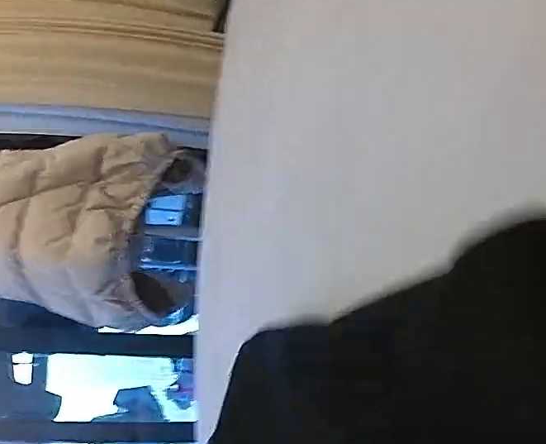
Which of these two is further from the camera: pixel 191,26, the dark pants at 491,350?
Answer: pixel 191,26
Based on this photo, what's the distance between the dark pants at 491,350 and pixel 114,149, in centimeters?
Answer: 123.7 cm
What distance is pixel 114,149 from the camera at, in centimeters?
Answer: 123.7 cm
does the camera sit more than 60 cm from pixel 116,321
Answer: yes
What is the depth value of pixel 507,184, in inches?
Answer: 5.0 in
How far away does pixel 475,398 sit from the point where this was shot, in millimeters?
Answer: 111 mm
